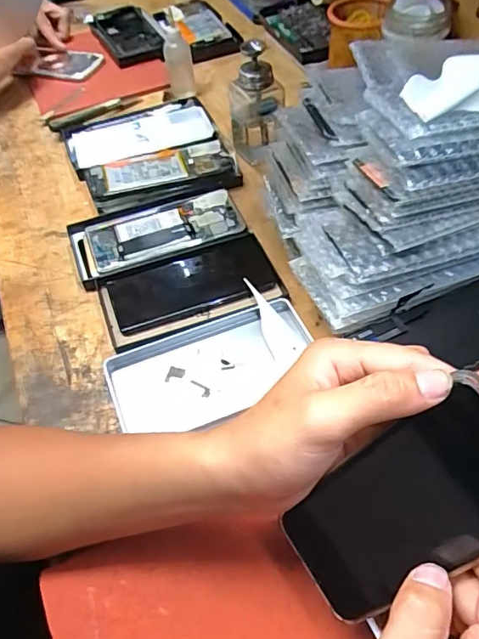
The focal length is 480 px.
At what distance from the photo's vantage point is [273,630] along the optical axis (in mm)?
287

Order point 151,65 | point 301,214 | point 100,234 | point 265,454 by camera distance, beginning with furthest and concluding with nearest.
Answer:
point 151,65 → point 100,234 → point 301,214 → point 265,454

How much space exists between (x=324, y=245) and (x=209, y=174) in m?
0.24

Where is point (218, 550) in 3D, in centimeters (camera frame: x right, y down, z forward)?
(-1.5, 16.3, 31.9)

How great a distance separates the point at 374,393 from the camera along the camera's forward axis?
0.21m

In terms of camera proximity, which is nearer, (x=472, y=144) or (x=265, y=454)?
(x=265, y=454)

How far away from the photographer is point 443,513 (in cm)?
22.3

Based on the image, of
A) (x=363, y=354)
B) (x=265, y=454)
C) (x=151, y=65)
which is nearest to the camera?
(x=265, y=454)

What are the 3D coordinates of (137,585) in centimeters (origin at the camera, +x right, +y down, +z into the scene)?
(-7.0, 18.2, 30.8)

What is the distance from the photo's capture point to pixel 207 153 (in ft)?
2.00

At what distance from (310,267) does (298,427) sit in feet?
0.73

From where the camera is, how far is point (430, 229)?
362 mm

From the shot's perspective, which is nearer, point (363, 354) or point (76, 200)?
point (363, 354)

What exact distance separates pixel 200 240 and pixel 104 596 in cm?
35.0

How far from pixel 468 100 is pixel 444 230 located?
8.3 cm

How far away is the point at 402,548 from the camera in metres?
0.24

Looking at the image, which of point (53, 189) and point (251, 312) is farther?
point (53, 189)

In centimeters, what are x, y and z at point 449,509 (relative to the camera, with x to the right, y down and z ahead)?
(10.3, 9.3, 22.1)

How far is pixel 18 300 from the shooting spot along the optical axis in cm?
49.7

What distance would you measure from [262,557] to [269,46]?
773mm

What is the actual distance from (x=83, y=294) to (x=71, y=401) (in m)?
0.13

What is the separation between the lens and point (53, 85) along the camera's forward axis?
777mm

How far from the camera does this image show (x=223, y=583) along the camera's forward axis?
30.7 cm
